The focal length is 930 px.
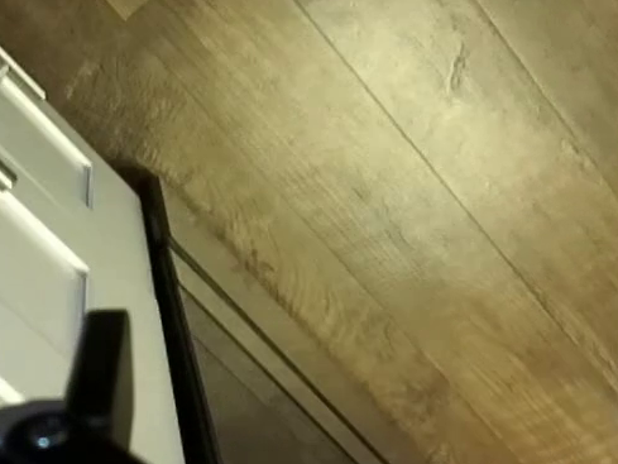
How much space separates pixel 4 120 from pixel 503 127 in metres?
0.628

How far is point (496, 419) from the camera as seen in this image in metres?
1.255

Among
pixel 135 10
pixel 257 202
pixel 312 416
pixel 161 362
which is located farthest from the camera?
pixel 312 416

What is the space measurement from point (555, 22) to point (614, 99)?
12.2cm

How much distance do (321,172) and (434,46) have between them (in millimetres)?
190

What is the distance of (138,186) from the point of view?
1053mm

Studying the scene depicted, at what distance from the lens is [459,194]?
1142 millimetres

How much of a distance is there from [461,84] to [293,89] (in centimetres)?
19.7

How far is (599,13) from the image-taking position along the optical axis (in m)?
1.111

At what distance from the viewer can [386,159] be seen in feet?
3.641

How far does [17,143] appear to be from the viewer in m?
0.694

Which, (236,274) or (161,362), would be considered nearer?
(161,362)

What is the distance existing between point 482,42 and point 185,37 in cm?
34.0

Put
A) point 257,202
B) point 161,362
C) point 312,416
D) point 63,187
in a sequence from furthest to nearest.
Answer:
point 312,416 > point 257,202 > point 63,187 > point 161,362

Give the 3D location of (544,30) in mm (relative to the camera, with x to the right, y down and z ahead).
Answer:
(265, -229, 1103)

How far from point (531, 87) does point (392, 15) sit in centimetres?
19.0

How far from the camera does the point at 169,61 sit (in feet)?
3.358

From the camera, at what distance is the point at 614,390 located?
1.275m

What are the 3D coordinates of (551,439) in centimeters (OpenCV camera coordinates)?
(32.3, 28.0, 128.2)

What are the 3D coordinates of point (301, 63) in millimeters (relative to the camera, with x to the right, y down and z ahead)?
(-10, -189, 1056)

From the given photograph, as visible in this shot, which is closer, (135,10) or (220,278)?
(135,10)

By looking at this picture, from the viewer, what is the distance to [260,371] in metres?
1.150

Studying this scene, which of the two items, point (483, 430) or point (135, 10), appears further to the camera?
point (483, 430)
